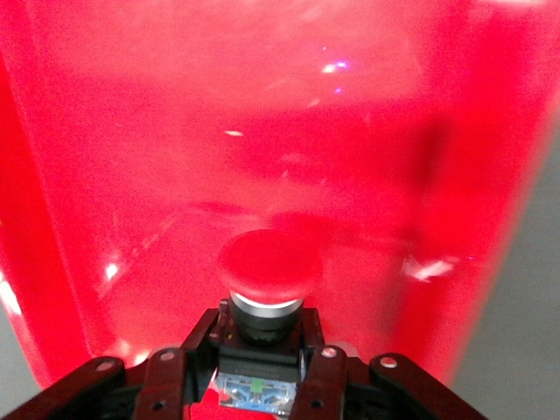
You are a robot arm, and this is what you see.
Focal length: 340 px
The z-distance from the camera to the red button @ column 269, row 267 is 0.12 m.
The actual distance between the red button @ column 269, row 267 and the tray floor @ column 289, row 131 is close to 0.07 m.
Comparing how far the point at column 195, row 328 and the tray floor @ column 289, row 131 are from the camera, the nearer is the point at column 195, row 328.
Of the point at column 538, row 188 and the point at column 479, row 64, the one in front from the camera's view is the point at column 479, row 64.
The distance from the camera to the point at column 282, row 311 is 0.12 m.
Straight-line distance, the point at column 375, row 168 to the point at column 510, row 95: 0.06 m.
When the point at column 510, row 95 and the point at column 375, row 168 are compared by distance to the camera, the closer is the point at column 510, row 95.
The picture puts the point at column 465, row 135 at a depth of 0.14 m.
